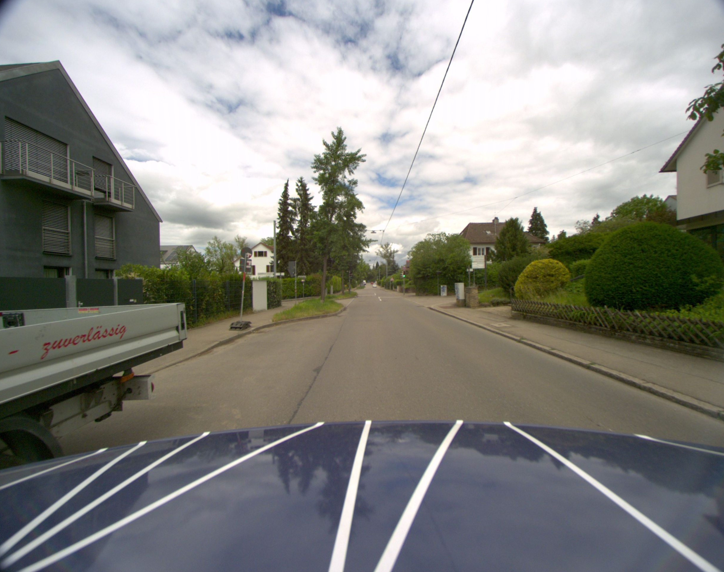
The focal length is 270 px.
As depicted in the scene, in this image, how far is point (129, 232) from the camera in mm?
15611

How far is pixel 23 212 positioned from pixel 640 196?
2400 inches

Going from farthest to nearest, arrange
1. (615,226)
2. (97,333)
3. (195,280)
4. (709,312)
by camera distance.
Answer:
(615,226), (195,280), (709,312), (97,333)

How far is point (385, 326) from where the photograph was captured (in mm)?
10197

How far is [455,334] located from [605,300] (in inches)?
159

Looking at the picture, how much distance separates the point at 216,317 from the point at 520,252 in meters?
29.1

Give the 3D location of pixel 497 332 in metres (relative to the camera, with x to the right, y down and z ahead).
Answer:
(4.32, 1.47, 8.45)

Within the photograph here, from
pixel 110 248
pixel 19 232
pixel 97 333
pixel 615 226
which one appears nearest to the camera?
pixel 97 333

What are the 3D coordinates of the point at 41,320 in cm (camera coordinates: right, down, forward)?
(-591, 63, 516)

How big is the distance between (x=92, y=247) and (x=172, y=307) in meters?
9.24

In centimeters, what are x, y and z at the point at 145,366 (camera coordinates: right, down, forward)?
(-199, 74, 253)

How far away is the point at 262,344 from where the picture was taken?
8103 millimetres

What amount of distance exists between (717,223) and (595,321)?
11887mm

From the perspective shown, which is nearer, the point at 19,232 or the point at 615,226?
the point at 19,232

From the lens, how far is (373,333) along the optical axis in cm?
884

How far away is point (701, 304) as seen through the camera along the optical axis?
595 cm

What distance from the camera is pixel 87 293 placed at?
234 inches

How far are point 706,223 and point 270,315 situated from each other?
21.0m

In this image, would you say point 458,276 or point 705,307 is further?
point 458,276

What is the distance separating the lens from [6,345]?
2956mm

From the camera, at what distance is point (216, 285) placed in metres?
11.2

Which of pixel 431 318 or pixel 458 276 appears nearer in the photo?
pixel 431 318

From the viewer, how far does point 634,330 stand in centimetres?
597
